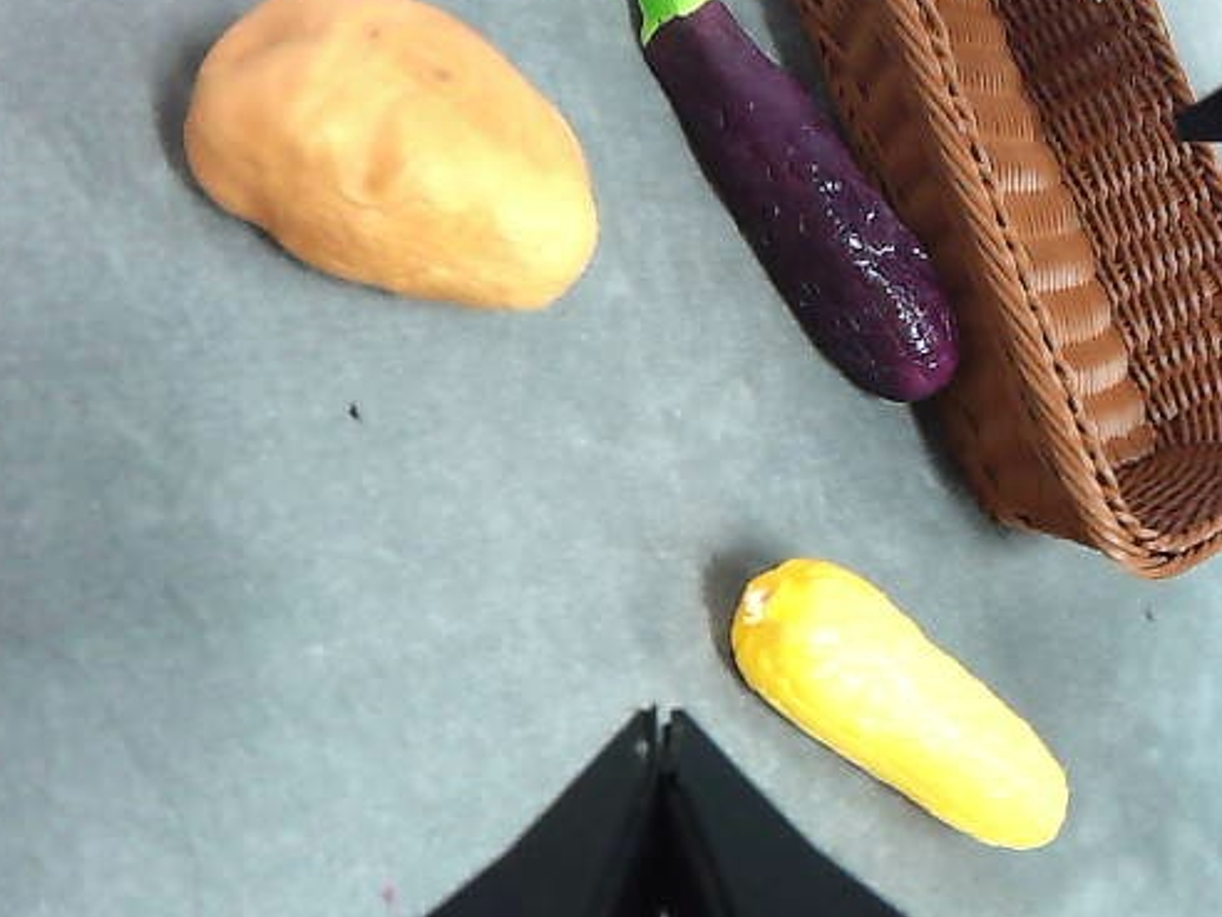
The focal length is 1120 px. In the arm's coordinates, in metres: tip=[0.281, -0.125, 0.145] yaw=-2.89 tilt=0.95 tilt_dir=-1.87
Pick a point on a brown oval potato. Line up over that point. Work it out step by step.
Brown oval potato: pixel (361, 127)
Going straight down, the gripper lands at: (281, 863)
Gap right in the picture ≈ -0.021 m, after correcting for the viewing angle (in raw pixels, the point is right of the landing spot)
Gap up in the picture ≈ 0.138 m
Picture right, in the arm's axes = (cos(yaw), sin(yaw)) = (cos(-2.89), sin(-2.89)) = (-0.969, -0.249)
Picture up, in the arm's axes = (-sin(yaw), cos(yaw)) = (0.249, -0.969)
Move = gap right × picture right + gap up × picture up = -0.021 × (-0.969, -0.249) + 0.138 × (0.249, -0.969) = (0.055, -0.128) m
Goal = tip + move = (0.281, -0.125) + (0.055, -0.128) = (0.336, -0.253) m
Length of the move = √(0.055² + (-0.128)²) = 0.139 m
Lined up already (within 0.02 m)? 0.139 ≥ 0.02, so no
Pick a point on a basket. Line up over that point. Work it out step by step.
Basket: pixel (1128, 408)
Going straight down, the gripper lands at: (281, 863)
Gap right in the picture ≈ 0.328 m
Gap up in the picture ≈ 0.205 m
Picture right, in the arm's axes = (cos(yaw), sin(yaw)) = (cos(-2.89), sin(-2.89)) = (-0.969, -0.249)
Picture up, in the arm's axes = (-sin(yaw), cos(yaw)) = (0.249, -0.969)
Move = gap right × picture right + gap up × picture up = 0.328 × (-0.969, -0.249) + 0.205 × (0.249, -0.969) = (-0.267, -0.280) m
Goal = tip + move = (0.281, -0.125) + (-0.267, -0.280) = (0.014, -0.405) m
Length of the move = √((-0.267)² + (-0.280)²) = 0.387 m
Lined up already (within 0.02 m)? 0.387 ≥ 0.02, so no
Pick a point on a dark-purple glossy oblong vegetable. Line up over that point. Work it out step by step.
Dark-purple glossy oblong vegetable: pixel (853, 272)
Going straight down, the gripper lands at: (281, 863)
Gap right in the picture ≈ 0.142 m
Gap up in the picture ≈ 0.181 m
Picture right, in the arm's axes = (cos(yaw), sin(yaw)) = (cos(-2.89), sin(-2.89)) = (-0.969, -0.249)
Picture up, in the arm's axes = (-sin(yaw), cos(yaw)) = (0.249, -0.969)
Move = gap right × picture right + gap up × picture up = 0.142 × (-0.969, -0.249) + 0.181 × (0.249, -0.969) = (-0.093, -0.211) m
Goal = tip + move = (0.281, -0.125) + (-0.093, -0.211) = (0.188, -0.336) m
Length of the move = √((-0.093)² + (-0.211)²) = 0.231 m
Lined up already (within 0.02 m)? 0.231 ≥ 0.02, so no
